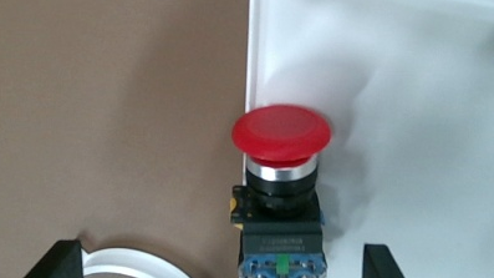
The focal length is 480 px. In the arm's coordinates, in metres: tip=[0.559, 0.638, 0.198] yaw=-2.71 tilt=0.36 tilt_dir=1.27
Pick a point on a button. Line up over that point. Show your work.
Button: at (280, 203)
Going straight down, the gripper lands at: (252, 195)
Offset right in the image ≈ 0.012 m
Offset up in the image ≈ -0.001 m
Image right, in the arm's axes = (cos(yaw), sin(yaw)) = (cos(-2.71), sin(-2.71)) = (-0.908, -0.418)
Image up, in the arm's axes = (-sin(yaw), cos(yaw)) = (0.418, -0.908)
Move = offset right × image right + offset up × image up = 0.012 × (-0.908, -0.418) + (-0.001) × (0.418, -0.908) = (-0.011, -0.004) m
New position = tip + move = (0.559, 0.638) + (-0.011, -0.004) = (0.548, 0.634) m
Length of the move = √((-0.011)² + (-0.004)²) = 0.012 m
Lined up before the move (within 0.02 m)? 0.012 < 0.02, so yes
